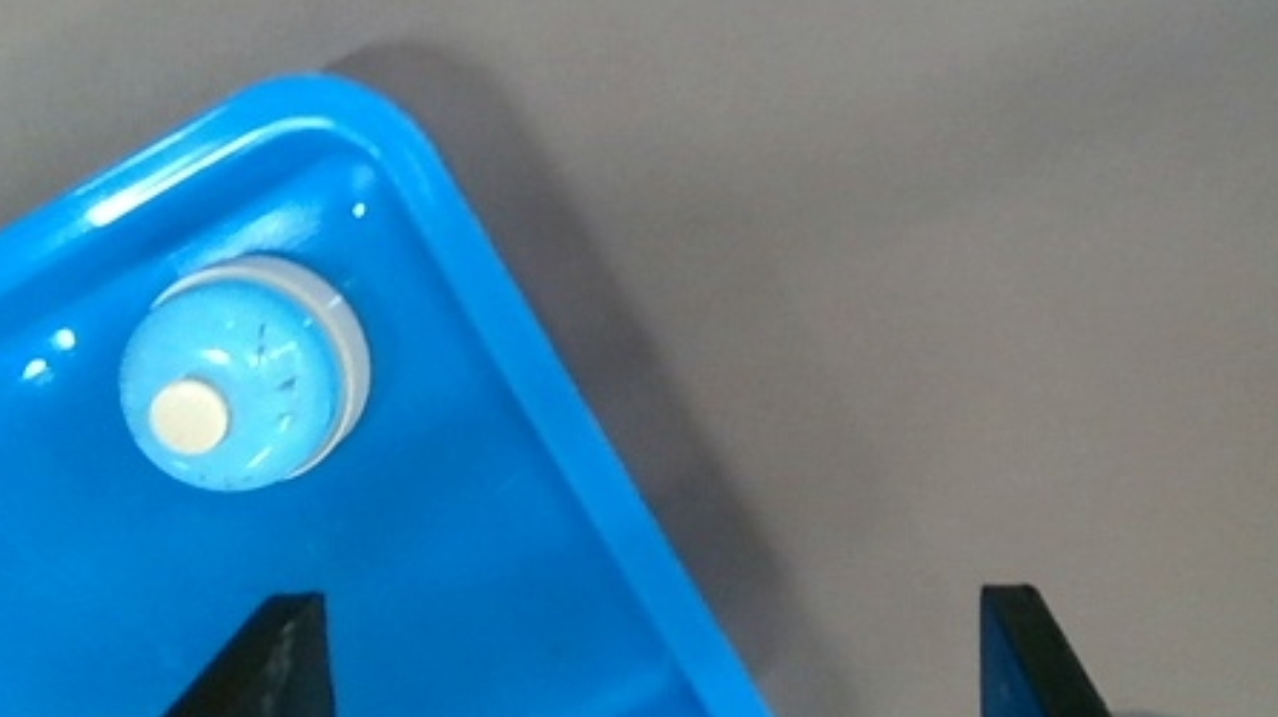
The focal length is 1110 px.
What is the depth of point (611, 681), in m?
0.338
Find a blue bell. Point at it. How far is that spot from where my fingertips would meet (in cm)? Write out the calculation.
Where the fingertips would meet: pixel (652, 609), depth ≈ 16.4 cm
Blue bell: pixel (242, 371), depth ≈ 28.2 cm
Ahead = object depth - fingertip depth = 28.2 - 16.4 = 11.8 cm
Right of the fingertips ≈ -11.3 cm
Down from the fingertips ≈ -1.7 cm
Distance = √(ahead² + right² + down²) = √(11.8² + (-11.3)² + (-1.7)²) = 16.4 cm
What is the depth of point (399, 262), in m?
0.315
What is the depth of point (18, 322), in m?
0.310
